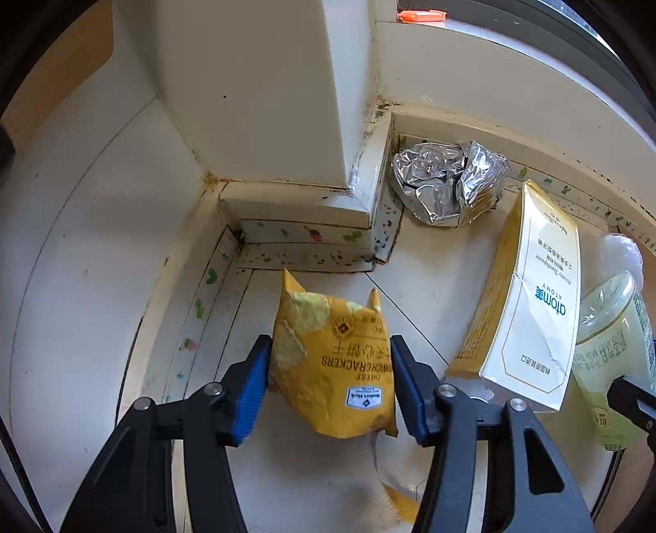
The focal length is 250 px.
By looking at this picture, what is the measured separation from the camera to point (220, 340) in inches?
4.93

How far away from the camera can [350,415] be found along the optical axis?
7.6 cm

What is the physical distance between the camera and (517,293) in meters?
0.092

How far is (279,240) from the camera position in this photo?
16.5 centimetres

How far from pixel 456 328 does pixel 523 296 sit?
0.047 m

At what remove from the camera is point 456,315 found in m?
0.132

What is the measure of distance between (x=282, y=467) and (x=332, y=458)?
0.083 feet

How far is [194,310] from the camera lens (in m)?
0.116

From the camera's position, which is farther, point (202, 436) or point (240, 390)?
point (240, 390)

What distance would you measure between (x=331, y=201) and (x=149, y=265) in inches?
3.79

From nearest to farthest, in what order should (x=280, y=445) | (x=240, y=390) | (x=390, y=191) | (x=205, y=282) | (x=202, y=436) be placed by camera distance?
1. (x=202, y=436)
2. (x=240, y=390)
3. (x=280, y=445)
4. (x=205, y=282)
5. (x=390, y=191)

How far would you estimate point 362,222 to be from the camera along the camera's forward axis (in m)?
0.134

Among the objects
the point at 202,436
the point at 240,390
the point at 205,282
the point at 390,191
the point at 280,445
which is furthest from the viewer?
the point at 390,191

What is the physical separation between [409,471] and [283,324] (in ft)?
0.303

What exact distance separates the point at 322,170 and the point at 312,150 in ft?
0.045

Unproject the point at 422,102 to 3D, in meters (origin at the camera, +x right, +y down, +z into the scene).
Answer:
(0.080, -0.146, 0.162)

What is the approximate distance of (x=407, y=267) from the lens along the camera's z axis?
5.91 inches

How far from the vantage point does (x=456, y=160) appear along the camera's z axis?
0.143 metres

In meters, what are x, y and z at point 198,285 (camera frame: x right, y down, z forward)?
(-0.066, 0.004, 0.118)

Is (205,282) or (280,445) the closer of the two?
(280,445)

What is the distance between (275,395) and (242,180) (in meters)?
0.123

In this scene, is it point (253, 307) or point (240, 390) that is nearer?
point (240, 390)

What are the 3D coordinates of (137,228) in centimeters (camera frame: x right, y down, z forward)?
(-7.8, -2.0, 8.2)
